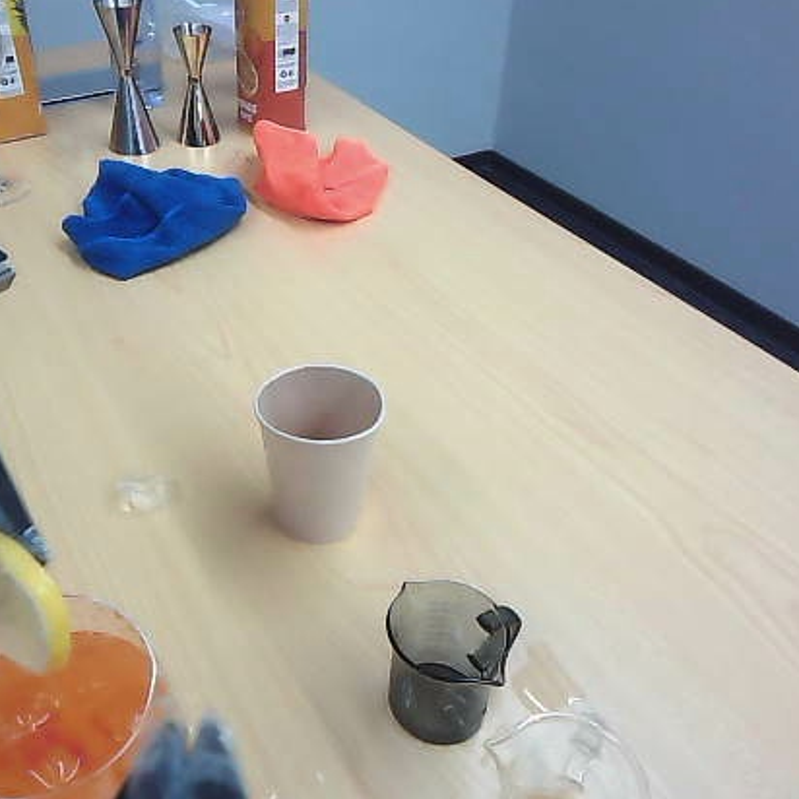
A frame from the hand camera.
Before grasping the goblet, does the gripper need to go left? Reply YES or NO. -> YES.
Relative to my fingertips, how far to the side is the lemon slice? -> Left: 0.069m.
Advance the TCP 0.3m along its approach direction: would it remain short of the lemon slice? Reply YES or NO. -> NO.
